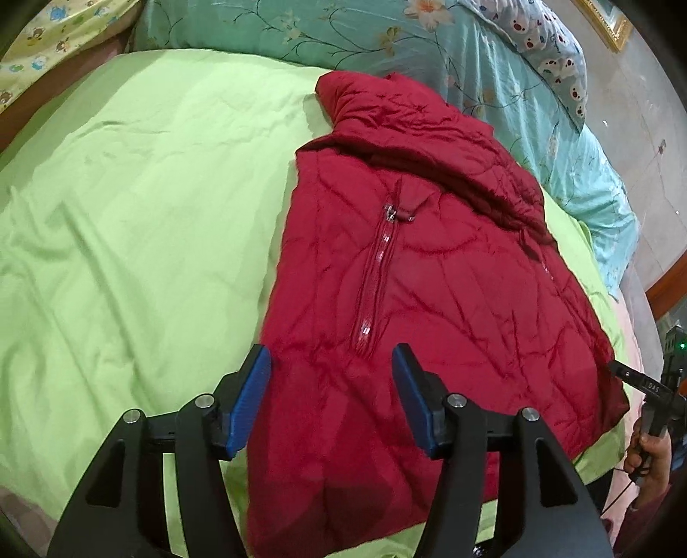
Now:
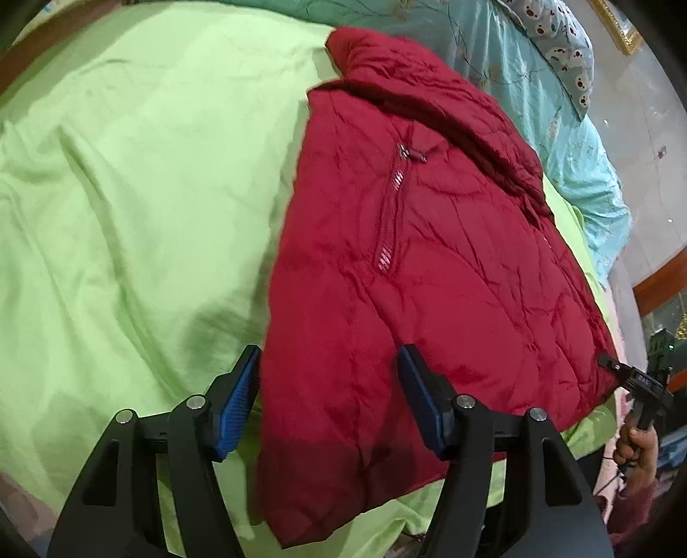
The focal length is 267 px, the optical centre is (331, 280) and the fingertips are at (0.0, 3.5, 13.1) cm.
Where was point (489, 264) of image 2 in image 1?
[477, 319]
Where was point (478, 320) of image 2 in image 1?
[458, 385]
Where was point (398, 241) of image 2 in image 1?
[378, 318]
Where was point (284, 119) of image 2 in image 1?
[274, 187]
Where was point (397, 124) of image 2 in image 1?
[386, 179]
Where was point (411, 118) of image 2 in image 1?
[400, 170]
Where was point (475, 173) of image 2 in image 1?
[467, 218]
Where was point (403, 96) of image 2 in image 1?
[390, 148]
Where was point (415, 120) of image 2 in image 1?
[404, 172]
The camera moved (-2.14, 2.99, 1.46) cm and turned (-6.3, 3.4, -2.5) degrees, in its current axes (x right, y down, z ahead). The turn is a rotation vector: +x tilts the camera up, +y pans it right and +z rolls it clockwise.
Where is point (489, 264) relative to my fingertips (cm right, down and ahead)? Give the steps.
Same point in image 1: (477, 319)
Lens distortion: too large to triangulate
Depth ≈ 19.6 cm
Right of the camera ≈ 13.4 cm
Down from the camera ≈ -1.4 cm
From the fingertips = (right, down, depth) − fingertips = (13.4, -1.4, 19.6) − (0.0, 3.5, 13.1) = (13.4, -4.9, 6.5) cm
Would closing now pinch that exact spot? no
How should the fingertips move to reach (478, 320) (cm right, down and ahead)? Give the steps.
Same point in image 1: (458, 385)
Lens distortion: significant, but it mostly cancels in the depth
Without the rotation = (458, 385) rotated by (6.3, -3.4, 2.5) degrees = (431, 355)
Disparity in x = 431 − 478 = -47 px
Pixels from centre = 431 − 331 = 100 px
Depth = (focal length × move right − pixels from centre × move ahead) / disparity = (267 × (-2.14) − 100 × 1.46) / (-47) = (-571.38 − 146) / (-47) = -717.38 / (-47) = 15.3 cm
Right of the camera ≈ 9.6 cm
Down from the camera ≈ 2.6 cm
From the fingertips = (right, down, depth) − fingertips = (9.6, 2.6, 15.3) − (0.0, 3.5, 13.1) = (9.6, -0.9, 2.2) cm
Would closing now pinch that exact spot? no
